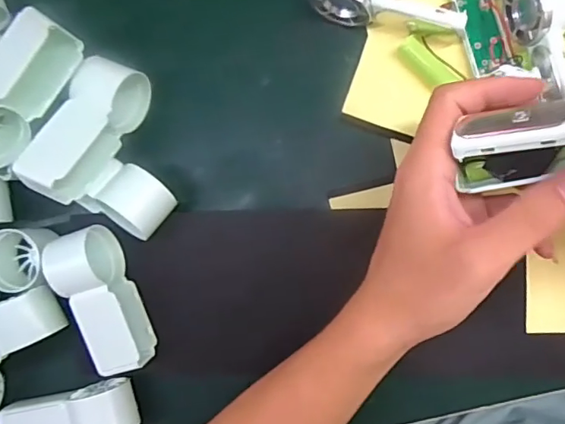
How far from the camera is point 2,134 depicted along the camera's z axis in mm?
345

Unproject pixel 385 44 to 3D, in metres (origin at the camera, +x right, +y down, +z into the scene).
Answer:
(0.067, -0.107, 0.323)

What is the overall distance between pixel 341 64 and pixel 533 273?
7.15 inches

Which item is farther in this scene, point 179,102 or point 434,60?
point 179,102

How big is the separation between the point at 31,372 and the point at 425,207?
1.076ft

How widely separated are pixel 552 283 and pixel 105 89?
0.301 m

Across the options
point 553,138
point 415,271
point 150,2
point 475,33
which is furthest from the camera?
point 150,2

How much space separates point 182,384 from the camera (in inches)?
14.48

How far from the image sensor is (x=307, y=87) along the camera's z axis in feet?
1.105

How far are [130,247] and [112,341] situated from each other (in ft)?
0.205

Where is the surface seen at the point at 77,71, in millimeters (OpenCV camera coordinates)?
(-121, -84, 321)

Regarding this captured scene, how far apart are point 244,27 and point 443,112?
161mm

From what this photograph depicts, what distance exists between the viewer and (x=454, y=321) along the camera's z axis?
9.30 inches

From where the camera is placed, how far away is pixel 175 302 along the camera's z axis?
36.2 centimetres

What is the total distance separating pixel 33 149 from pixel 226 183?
0.114 metres

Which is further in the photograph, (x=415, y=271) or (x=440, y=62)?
(x=440, y=62)

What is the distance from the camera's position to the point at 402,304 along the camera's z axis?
23.8cm

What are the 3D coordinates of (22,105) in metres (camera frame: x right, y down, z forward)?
(-0.150, -0.062, 0.315)

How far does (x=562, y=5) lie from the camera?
26.8 cm

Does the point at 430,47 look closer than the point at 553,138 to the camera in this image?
No

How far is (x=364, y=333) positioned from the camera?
0.816ft

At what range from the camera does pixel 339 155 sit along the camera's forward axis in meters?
0.333

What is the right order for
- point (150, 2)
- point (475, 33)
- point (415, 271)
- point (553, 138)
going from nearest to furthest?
point (553, 138), point (415, 271), point (475, 33), point (150, 2)
